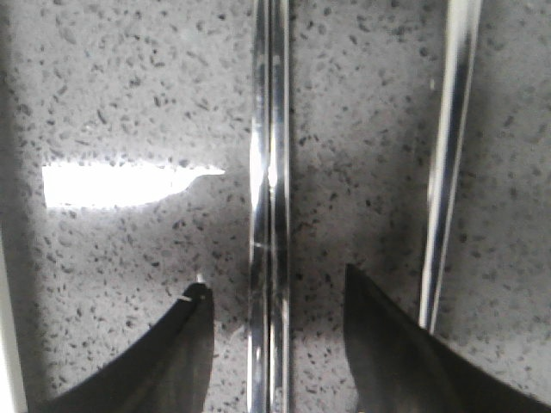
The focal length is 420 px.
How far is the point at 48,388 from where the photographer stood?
13.9 cm

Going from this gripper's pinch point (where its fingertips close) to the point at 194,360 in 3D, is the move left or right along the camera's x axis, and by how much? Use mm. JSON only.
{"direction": "left", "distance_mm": 20}

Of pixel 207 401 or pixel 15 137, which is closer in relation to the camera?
pixel 15 137

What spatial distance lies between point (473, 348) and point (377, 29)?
0.334 feet

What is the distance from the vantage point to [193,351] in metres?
0.09

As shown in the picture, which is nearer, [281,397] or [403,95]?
[403,95]

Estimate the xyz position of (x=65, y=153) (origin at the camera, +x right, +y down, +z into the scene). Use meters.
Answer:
(-0.058, -0.012, 0.119)

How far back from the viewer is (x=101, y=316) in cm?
13.2

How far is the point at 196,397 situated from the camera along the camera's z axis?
9.4 centimetres

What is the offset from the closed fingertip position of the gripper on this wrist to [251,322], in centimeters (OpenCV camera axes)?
(-1.0, 0.7, 1.6)

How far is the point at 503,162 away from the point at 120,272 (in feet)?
0.38

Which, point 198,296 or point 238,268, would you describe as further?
point 238,268

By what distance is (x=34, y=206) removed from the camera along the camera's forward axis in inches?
4.85

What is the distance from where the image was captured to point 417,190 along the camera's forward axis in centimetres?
12.2

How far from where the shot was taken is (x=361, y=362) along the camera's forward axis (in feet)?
0.33

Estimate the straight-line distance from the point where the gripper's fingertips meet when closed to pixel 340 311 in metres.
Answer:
0.02

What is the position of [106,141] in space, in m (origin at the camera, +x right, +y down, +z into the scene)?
(-0.046, -0.015, 0.118)

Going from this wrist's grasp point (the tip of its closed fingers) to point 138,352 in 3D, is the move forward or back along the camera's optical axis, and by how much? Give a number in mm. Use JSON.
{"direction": "back", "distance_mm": 37}

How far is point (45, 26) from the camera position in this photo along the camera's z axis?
0.363ft

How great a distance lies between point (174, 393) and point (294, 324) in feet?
0.21

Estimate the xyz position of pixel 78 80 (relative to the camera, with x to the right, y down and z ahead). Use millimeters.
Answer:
(-52, -31, 114)

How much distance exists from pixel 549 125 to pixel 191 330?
0.356 ft

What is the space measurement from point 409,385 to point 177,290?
80mm

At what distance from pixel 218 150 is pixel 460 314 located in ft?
0.29

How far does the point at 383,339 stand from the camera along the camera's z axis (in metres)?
0.08
